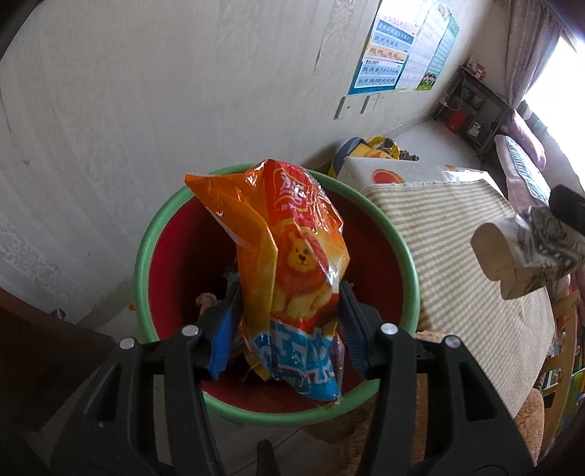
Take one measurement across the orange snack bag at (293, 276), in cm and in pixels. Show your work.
Actual size ≈ 5.9 cm
Opposite edges: (242, 295), (350, 257)
Size in the image = √((350 - 242)² + (295 - 257)²) = 114 px
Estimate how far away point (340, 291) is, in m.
0.101
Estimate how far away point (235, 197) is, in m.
0.112
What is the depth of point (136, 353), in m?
0.056
